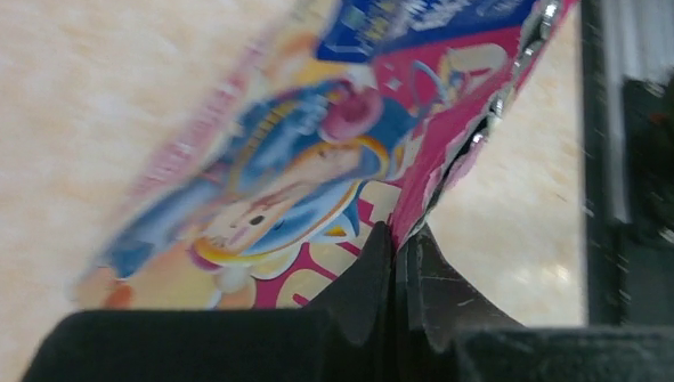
Need the camera-distance difference: pixel (119, 33) minus the bag located at (289, 146). Tell me briefly.
With the bag located at (289, 146) set to zero depth, pixel (119, 33) sits at 11.1 in.

Is it the case that pixel (73, 243) is closer to the camera than pixel (165, 18)?
yes

At what distance from the camera does pixel (21, 189) appear? Tell me briefly.
Measured from the camera, pixel (21, 189) is 18.4 in away.

Does pixel (448, 170) appear deeper in the image than pixel (191, 65)?
no

Estimate depth: pixel (364, 112). Tell me briefly.
The camera sees pixel (364, 112) at a depth of 8.8 in.

How far do you reckon pixel (448, 170) is from pixel (364, 112)? Tell me briefly.
The actual distance between pixel (448, 170) and pixel (364, 112) is close to 3.5 in.

